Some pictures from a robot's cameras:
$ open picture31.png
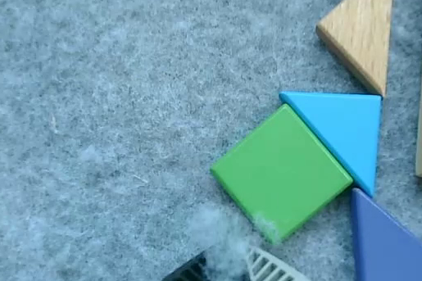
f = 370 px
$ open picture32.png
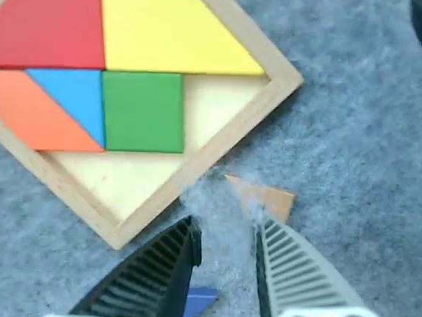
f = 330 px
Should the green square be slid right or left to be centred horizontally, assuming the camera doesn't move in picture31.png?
left
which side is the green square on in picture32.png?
left
